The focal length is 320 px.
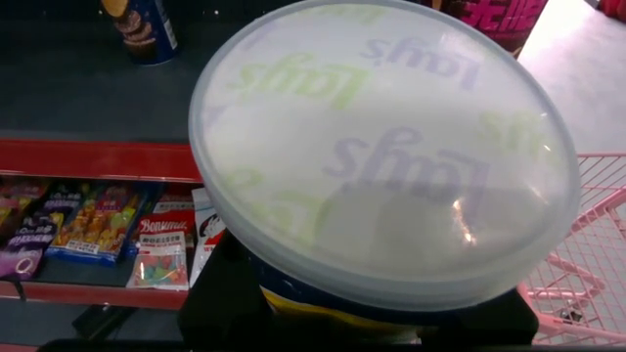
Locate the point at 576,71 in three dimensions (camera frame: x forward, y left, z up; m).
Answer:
(2.021, -1.700, 0.679)

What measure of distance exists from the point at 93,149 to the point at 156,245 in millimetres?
408

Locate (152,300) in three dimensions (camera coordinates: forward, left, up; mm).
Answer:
(663, 330, -256)

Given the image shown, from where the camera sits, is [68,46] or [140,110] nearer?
[140,110]

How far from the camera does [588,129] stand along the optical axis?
179.0cm

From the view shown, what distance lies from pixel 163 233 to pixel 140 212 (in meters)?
0.104

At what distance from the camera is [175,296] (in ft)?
2.141

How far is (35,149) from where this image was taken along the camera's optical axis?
32.7 cm

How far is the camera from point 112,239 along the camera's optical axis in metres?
0.693

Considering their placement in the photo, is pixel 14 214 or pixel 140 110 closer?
pixel 140 110

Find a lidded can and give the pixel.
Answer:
(385, 155)

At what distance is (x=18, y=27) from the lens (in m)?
0.532

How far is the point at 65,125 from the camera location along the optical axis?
13.37 inches

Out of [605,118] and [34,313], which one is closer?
[34,313]

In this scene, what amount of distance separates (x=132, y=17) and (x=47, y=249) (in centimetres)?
58.7

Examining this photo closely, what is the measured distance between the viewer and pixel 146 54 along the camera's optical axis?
0.411m

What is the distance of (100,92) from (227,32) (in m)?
0.208

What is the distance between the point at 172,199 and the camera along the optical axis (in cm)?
77.2
